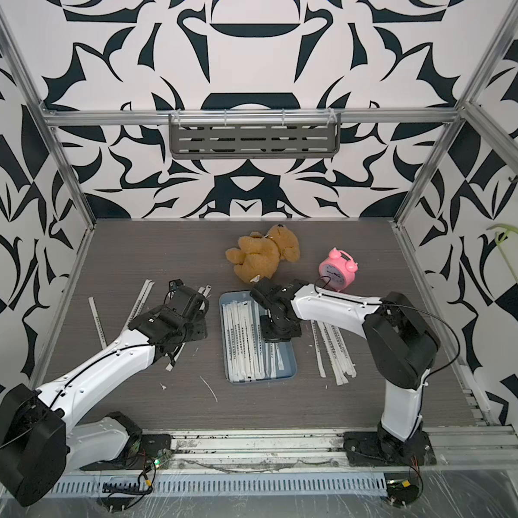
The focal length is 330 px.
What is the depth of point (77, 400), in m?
0.44
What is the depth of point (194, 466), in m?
0.74
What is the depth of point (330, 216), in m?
1.27
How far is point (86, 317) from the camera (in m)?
0.97
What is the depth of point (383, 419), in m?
0.65
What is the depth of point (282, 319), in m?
0.71
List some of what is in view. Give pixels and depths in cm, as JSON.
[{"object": "brown teddy bear", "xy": [257, 258], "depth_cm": 97.3}, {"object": "lone wrapped straw", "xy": [92, 304], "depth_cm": 99.9}]
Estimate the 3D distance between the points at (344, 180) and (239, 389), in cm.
77.2
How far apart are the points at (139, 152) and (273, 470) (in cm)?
95.4
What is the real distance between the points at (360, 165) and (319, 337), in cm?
59.4
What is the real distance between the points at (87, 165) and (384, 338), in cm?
102.4
